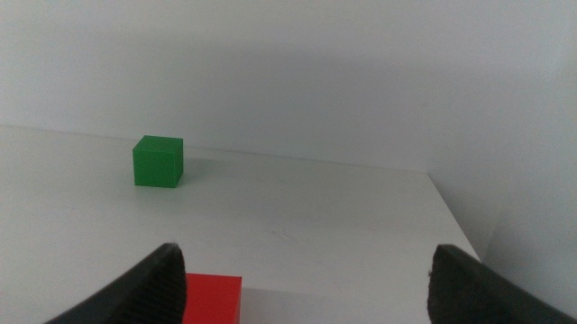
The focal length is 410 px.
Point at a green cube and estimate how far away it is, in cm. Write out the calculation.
Pixel: (159, 161)
Opposite edges: (132, 161), (183, 161)
Size in pixels = 183 - 132 = 51 px
True size ≈ 6.3 cm
Depth = focal length · true size / size in pixels = 410 · 6.3 / 51 = 50.6 cm
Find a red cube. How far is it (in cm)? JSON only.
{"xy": [214, 298], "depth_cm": 28.6}
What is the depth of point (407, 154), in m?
0.668
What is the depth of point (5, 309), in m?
0.314
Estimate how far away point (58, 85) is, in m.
0.640
